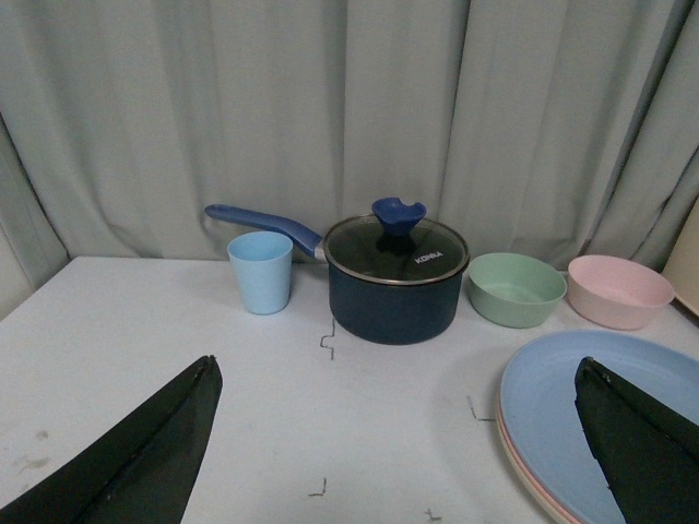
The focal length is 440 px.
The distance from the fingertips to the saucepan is 366 millimeters.
